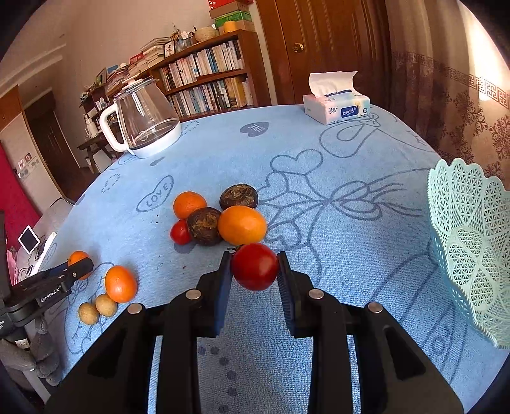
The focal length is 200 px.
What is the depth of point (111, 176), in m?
0.385
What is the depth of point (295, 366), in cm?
10.2
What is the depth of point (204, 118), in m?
0.512
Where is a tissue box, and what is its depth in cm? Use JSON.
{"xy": [338, 107], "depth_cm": 32.3}
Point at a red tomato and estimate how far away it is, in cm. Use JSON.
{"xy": [254, 266], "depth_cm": 10.6}
